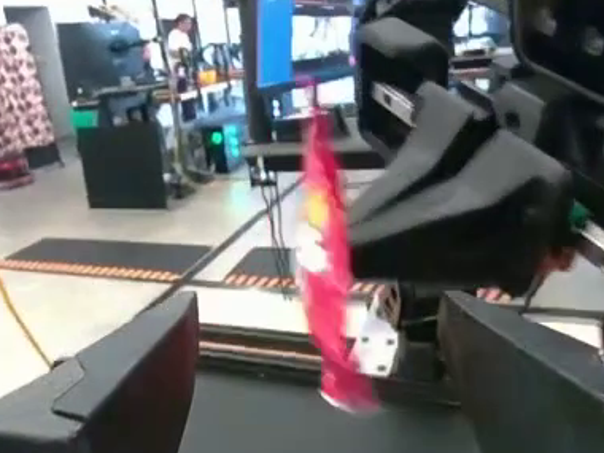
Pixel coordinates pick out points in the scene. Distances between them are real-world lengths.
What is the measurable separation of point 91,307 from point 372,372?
2.591 metres

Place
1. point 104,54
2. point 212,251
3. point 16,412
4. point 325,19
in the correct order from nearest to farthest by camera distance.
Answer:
point 16,412
point 325,19
point 212,251
point 104,54

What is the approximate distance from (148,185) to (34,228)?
104.3 centimetres

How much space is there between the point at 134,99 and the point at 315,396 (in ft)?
15.314

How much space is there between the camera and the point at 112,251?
3607 mm

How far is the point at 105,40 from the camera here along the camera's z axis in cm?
456.9

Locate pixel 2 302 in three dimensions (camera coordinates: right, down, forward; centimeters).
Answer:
(-176.8, 45.0, 292.5)

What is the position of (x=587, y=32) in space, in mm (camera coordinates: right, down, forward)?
(87, -60, 163)

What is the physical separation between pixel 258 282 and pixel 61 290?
1.235m

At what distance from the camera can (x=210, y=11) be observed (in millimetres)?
5308

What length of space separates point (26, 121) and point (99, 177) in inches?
85.12

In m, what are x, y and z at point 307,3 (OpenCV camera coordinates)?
(0.012, -0.542, 1.261)

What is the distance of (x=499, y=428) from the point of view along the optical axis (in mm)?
87

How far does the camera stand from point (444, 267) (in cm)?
17.8

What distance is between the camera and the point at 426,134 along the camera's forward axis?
7.41 inches

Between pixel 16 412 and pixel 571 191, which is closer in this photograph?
pixel 16 412

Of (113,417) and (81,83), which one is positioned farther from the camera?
(81,83)

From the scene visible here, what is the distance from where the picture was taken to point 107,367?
70mm

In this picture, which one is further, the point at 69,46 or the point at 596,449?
the point at 69,46

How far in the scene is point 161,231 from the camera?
154.64 inches

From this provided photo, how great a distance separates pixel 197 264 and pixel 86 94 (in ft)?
8.131

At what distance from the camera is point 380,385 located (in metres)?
0.572

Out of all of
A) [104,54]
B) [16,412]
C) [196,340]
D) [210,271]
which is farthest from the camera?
[104,54]
